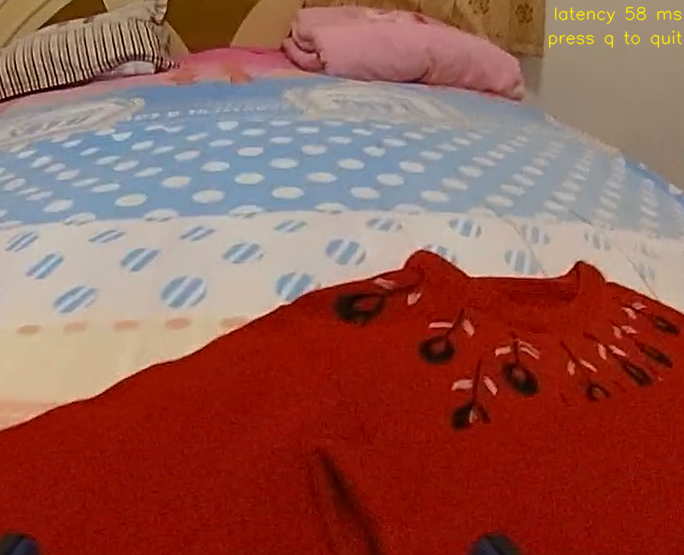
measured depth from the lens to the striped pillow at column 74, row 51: 1171 mm
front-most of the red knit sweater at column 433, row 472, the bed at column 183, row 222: the red knit sweater
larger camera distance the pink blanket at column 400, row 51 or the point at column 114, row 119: the pink blanket at column 400, row 51
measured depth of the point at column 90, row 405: 220 mm
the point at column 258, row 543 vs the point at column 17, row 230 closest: the point at column 258, row 543
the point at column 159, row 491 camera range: 182 mm
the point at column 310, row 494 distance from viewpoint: 187 mm
